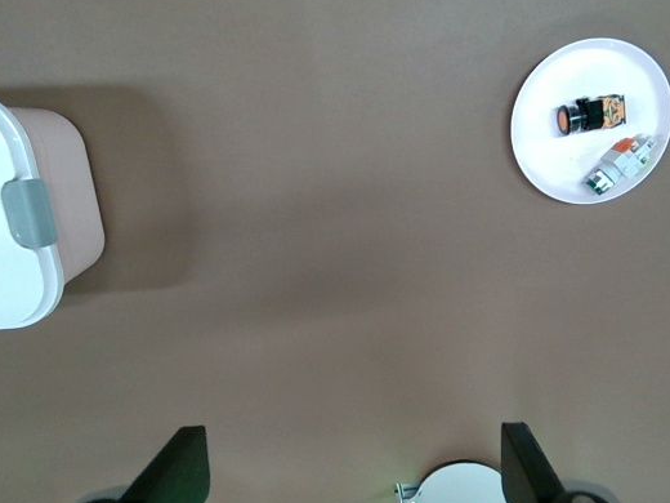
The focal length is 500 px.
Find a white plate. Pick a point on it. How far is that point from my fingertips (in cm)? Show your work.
Where the fingertips would meet: at (354, 433), depth ≈ 16.4 cm
White plate: at (588, 69), depth ≈ 56.1 cm
Forward = object depth - fingertip depth = 56.1 - 16.4 = 39.7 cm
Right of the fingertips ≈ 23.8 cm
Down from the fingertips ≈ -26.7 cm
Total distance = sqrt(forward^2 + right^2 + down^2) = sqrt(39.7^2 + 23.8^2 + (-26.7)^2) = 53.4 cm
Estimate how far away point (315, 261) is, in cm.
63.9
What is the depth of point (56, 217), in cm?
49.1
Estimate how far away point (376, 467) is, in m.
0.731
